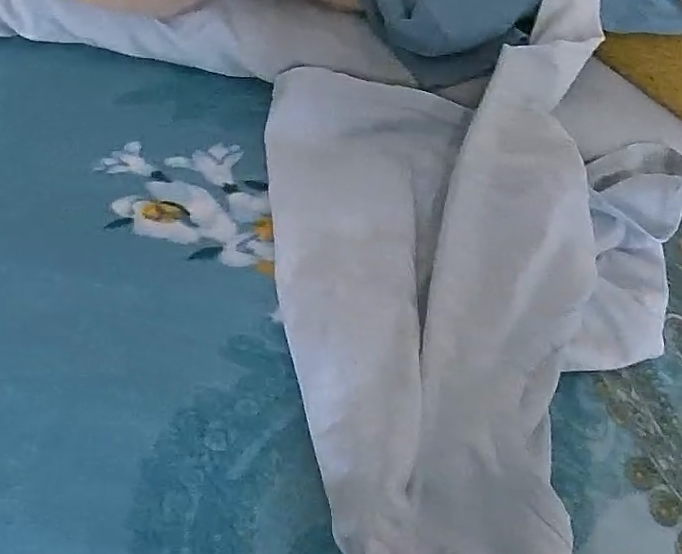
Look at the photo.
Is a pale blue garment in the frame? Answer in JSON.
=> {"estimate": true}
